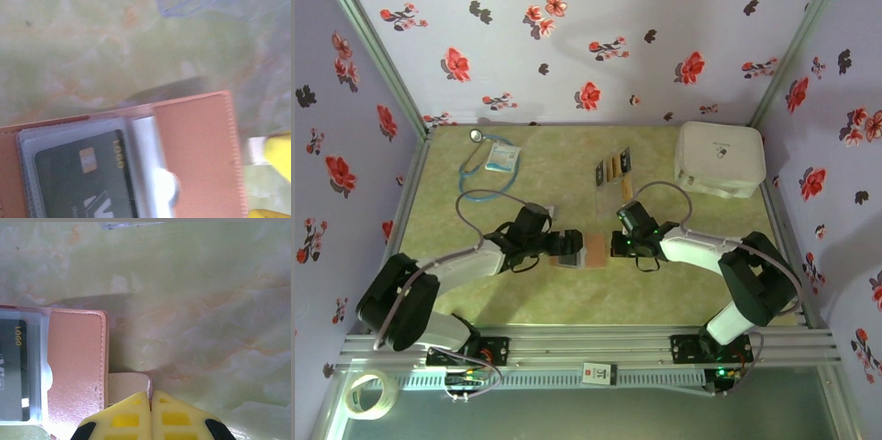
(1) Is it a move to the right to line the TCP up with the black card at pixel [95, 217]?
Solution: no
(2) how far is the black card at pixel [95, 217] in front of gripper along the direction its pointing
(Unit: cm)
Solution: 1.2
